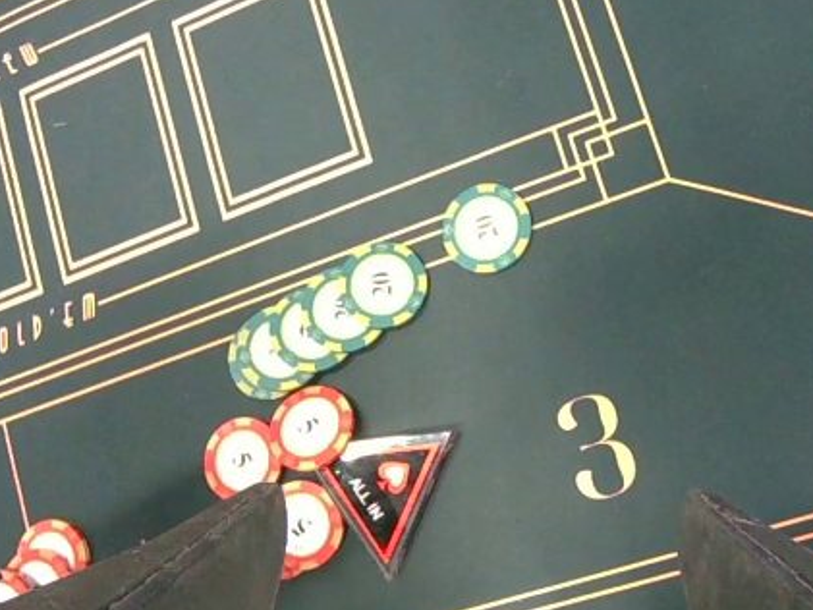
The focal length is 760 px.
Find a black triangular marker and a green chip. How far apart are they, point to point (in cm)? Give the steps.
Black triangular marker: pixel (381, 481), depth ≈ 33.3 cm
Green chip: pixel (485, 226), depth ≈ 33.4 cm
Gap across the image ≈ 12.1 cm
Depth gap = 33.4 − 33.3 = 0.1 cm
Distance = √(gap across the image² + depth gap²) = √(12.1² + 0.1²) = 12.1 cm
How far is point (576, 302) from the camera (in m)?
0.327
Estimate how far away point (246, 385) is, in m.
0.352
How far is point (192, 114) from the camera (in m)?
0.368
